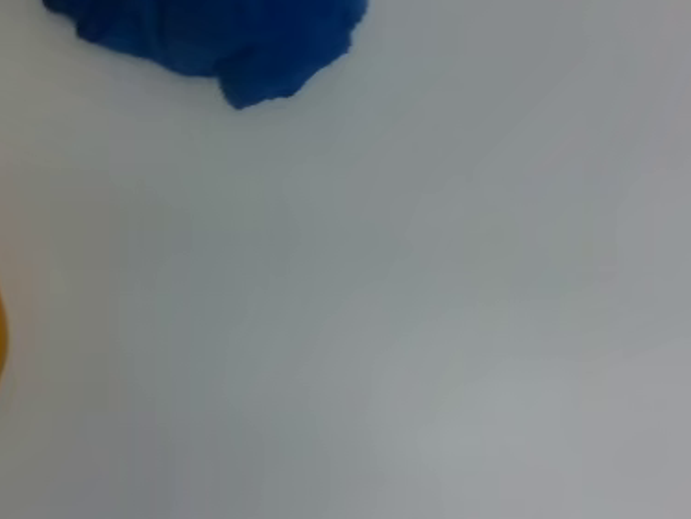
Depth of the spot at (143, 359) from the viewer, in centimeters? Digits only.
34.2

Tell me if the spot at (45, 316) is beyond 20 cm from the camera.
yes

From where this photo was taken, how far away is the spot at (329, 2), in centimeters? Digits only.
28.4

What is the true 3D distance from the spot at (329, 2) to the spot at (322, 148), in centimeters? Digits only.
6.5

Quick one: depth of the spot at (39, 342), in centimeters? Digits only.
33.5

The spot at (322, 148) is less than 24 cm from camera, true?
no

